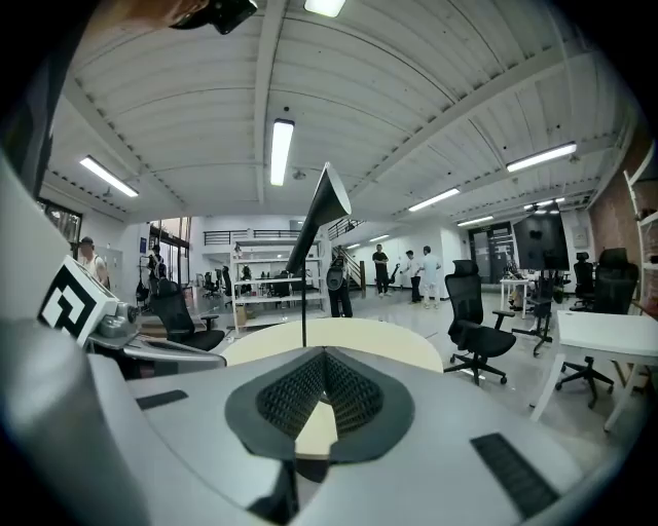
Q1. does the camera sit more than 5 ft from the spot at (425, 343)
Write 1 for yes and 0 for no.
A1. 0

Q2. Find the distance between the spot at (365, 309) and the spot at (446, 363). Roughly is fine. Answer in a sentence.
A2. It's about 9 ft.

Q3. How far does the spot at (309, 134) lie from the point of view of this shot? Roughly is fine. Tell me briefly.
A3. Depth: 6 ft.

Q4. From where the camera sits, does the spot at (446, 363) lie nearer than the spot at (365, 309)? Write 1 for yes and 0 for no.
A4. 1

Q5. Assess if the spot at (260, 149) is at a larger distance from the camera than the spot at (431, 305). Write 1 for yes and 0 for no.
A5. 0

Q6. please estimate depth for the spot at (334, 305)
Roughly is fine. Answer in a sentence.
A6. The spot at (334, 305) sits about 11 ft away.

Q7. The spot at (425, 343) and the spot at (334, 305): distance? Roughly is fine. Tell me briefly.
A7. Roughly 9 ft.

